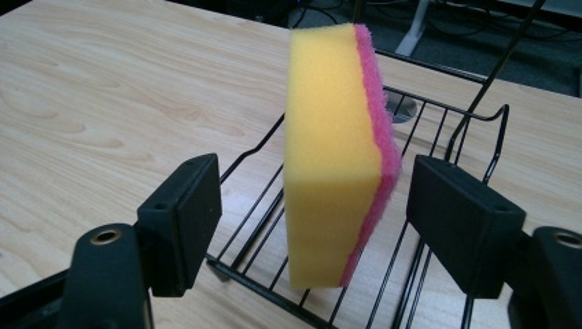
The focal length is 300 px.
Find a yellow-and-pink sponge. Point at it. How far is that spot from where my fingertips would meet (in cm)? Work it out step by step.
Where the fingertips would meet: pixel (314, 181), depth: about 11.2 cm
Yellow-and-pink sponge: pixel (336, 158), depth: about 7.6 cm
Ahead = object depth - fingertip depth = 7.6 - 11.2 = -3.6 cm
Right of the fingertips: about 0.3 cm
Down from the fingertips: about -0.8 cm
Distance = sqrt(ahead^2 + right^2 + down^2) = sqrt((-3.6)^2 + 0.3^2 + (-0.8)^2) = 3.7 cm
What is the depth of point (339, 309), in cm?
18.6
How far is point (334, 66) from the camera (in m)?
0.098
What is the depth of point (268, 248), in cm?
21.0
